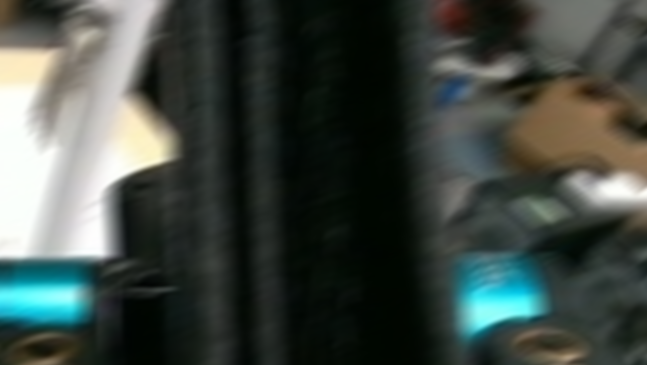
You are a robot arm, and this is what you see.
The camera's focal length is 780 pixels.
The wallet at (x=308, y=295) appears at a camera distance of 6.7 cm.
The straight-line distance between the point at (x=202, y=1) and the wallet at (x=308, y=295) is 2.7 cm.
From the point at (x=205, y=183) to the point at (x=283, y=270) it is 1.0 cm.
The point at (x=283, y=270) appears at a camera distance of 6.7 cm.
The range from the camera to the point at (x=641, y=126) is 261.4 cm.
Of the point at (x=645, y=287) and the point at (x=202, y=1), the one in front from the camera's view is the point at (x=202, y=1).
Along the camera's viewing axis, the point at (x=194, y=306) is 6.3 cm out.
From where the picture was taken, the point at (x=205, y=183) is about 6.4 cm away.
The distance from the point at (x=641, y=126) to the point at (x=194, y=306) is 273.3 cm.
